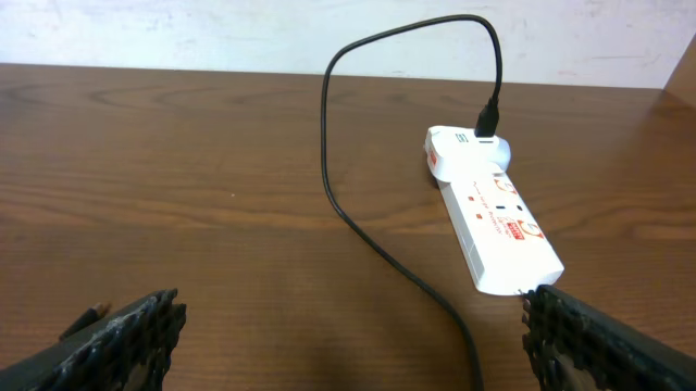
Q: Quick one: is the adapter under 0.03 m wide?
A: no
Q: Quick one: depth of the adapter in meters? Leave out the unit.
A: 0.238
